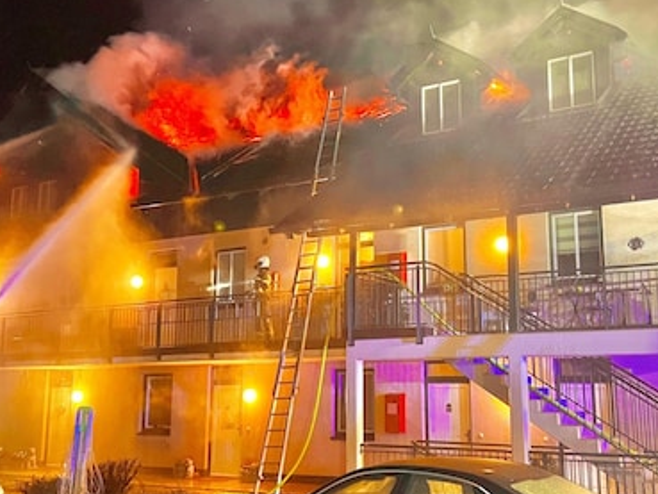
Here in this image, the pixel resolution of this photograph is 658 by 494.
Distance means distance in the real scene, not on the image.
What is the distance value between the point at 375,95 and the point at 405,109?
126 inches

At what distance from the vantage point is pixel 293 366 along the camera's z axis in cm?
1624

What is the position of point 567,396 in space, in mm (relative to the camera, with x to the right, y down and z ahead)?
(4044, 2533, 13311)

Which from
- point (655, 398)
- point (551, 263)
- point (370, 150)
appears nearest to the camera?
point (655, 398)

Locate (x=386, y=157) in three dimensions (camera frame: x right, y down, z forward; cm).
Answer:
(118, -183, 1625)

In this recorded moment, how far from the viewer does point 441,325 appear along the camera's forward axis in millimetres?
13243

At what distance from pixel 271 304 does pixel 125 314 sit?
16.1ft

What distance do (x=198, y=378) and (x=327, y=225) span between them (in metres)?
7.26

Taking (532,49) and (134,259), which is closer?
(532,49)

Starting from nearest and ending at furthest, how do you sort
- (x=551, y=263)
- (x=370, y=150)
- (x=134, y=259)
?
(x=551, y=263), (x=370, y=150), (x=134, y=259)

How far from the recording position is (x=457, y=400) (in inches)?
608

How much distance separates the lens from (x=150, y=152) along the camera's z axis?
23.1m

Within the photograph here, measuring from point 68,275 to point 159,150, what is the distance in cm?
433

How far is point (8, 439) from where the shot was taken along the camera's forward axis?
2263cm

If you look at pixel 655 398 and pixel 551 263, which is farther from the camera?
pixel 551 263

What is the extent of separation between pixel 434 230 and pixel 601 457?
6582 mm

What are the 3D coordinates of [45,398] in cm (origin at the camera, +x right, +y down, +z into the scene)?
(-766, 410, 2190)

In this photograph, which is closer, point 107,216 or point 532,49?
point 532,49

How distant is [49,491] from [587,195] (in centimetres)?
912

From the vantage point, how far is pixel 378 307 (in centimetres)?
1369

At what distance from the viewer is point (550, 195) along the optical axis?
11.6m

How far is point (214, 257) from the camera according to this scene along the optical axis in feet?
63.6

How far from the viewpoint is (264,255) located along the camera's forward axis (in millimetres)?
17987
